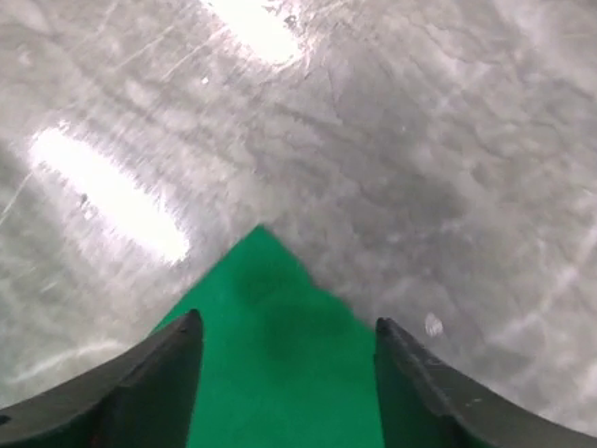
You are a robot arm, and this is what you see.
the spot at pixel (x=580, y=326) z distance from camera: 187 millimeters
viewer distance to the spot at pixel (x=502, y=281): 183 millimeters
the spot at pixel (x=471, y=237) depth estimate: 180 millimeters
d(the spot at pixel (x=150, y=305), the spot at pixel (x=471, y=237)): 114 millimeters
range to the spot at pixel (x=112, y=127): 174 millimeters
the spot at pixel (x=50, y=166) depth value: 178 millimeters
